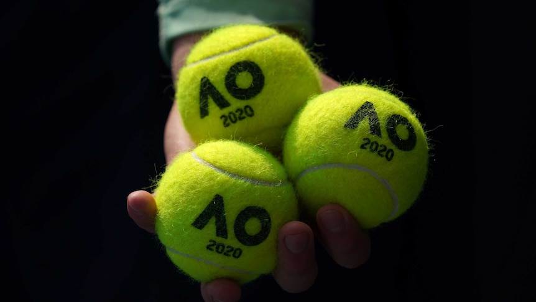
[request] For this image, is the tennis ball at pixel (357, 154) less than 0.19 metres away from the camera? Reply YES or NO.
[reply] NO.
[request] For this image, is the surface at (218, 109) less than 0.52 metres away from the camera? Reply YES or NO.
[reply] YES.
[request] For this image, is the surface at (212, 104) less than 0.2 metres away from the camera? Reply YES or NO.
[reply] NO.
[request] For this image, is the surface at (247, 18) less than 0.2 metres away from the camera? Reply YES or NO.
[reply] NO.
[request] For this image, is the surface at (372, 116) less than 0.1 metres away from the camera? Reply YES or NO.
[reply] NO.
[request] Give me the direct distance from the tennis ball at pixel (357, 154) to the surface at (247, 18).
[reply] 0.129 metres.
